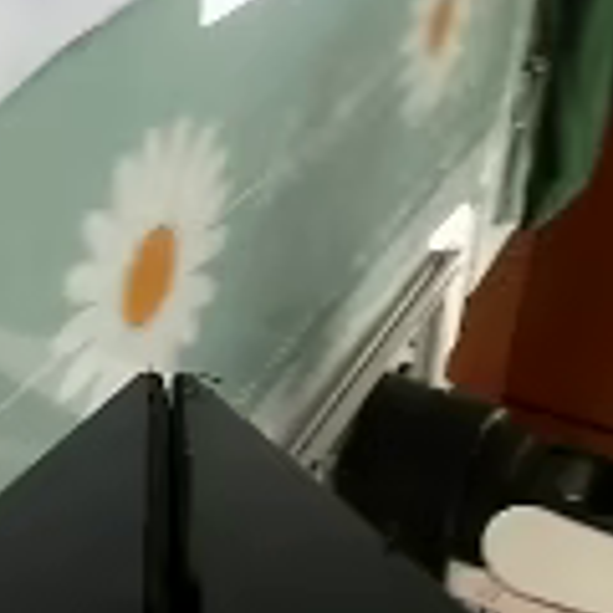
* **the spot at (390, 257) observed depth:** 72.6 cm
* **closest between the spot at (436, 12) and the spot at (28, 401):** The spot at (28, 401)
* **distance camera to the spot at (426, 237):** 78.3 cm
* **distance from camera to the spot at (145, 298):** 44.7 cm
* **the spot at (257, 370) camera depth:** 57.6 cm
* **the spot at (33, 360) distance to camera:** 38.7 cm
